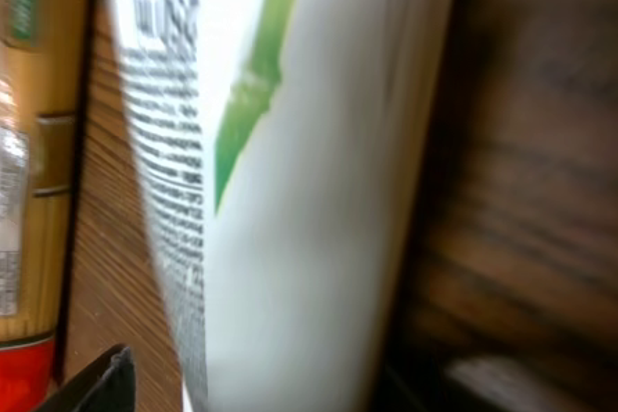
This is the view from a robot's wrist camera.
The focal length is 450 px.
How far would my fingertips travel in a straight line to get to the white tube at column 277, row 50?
2.6 in
